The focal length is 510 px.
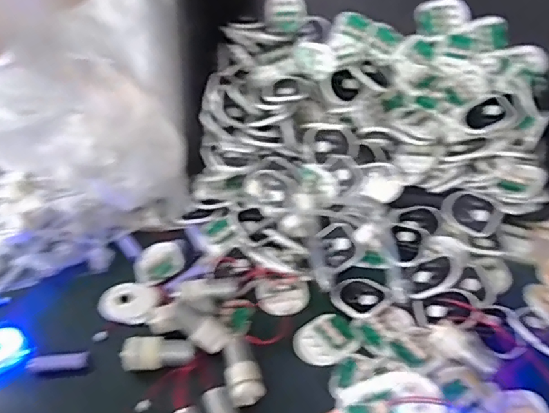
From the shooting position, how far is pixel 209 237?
59.6 cm

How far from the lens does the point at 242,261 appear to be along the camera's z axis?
22.43 inches

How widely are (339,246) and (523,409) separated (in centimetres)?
24.0

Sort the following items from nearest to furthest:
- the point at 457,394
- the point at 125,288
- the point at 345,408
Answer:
the point at 345,408
the point at 457,394
the point at 125,288

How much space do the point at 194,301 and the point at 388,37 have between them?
1.469 ft

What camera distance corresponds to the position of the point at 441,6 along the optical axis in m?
0.676

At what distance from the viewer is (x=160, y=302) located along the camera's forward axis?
0.539 metres

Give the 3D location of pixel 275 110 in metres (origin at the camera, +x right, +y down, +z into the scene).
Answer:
(0.001, -0.121, 0.642)

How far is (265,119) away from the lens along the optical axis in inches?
25.25

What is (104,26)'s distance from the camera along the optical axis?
0.725 metres

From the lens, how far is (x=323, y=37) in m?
0.722

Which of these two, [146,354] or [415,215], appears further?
[415,215]

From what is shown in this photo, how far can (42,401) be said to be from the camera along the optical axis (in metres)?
0.471

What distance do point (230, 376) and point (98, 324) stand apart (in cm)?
16.0

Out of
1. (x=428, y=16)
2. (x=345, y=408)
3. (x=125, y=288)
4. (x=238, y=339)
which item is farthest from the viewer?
(x=428, y=16)

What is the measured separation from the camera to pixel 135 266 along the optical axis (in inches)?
23.00

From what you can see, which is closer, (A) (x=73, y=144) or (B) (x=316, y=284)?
(B) (x=316, y=284)

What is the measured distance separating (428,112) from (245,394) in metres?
0.425

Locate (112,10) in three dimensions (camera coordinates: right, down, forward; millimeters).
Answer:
(-243, -294, 763)

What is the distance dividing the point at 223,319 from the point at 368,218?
220mm

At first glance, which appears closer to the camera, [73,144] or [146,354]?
[146,354]

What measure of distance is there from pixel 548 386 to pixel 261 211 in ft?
1.122

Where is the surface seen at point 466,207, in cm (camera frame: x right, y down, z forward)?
(23.0, 0.1, 60.9)
